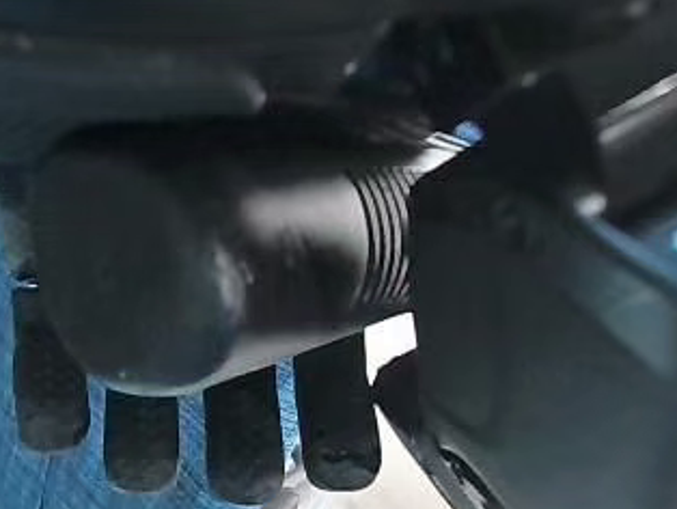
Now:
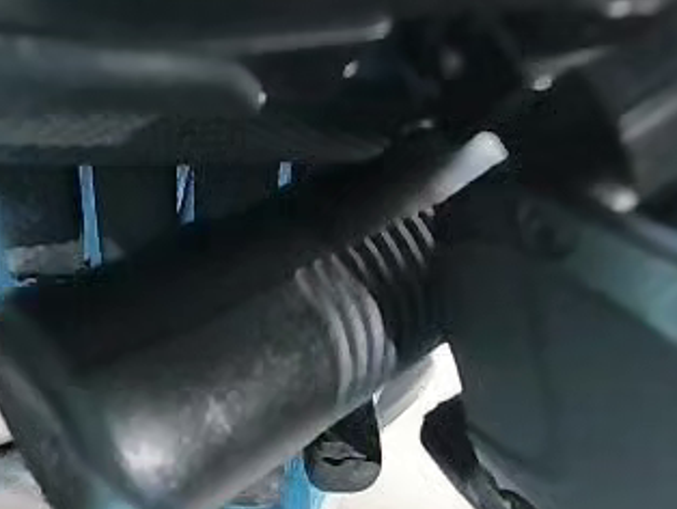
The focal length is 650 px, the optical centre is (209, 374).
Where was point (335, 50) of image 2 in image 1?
on the gripper
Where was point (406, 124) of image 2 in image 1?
on the gripper
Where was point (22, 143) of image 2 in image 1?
on the gripper
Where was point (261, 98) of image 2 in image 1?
on the gripper
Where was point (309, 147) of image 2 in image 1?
on the gripper
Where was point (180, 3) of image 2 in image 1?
on the gripper
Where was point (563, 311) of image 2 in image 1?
on the gripper
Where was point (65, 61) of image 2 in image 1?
on the gripper
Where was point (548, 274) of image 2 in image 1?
on the gripper
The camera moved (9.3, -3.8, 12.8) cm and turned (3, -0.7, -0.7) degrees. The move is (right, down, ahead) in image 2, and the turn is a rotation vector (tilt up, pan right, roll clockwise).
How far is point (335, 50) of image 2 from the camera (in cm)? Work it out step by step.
Match in image 1: it moves with the camera, so can't triangulate
Depth ≈ 5.8 cm
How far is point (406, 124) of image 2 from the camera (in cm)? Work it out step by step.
Match in image 1: it moves with the camera, so can't triangulate
Depth ≈ 6.7 cm
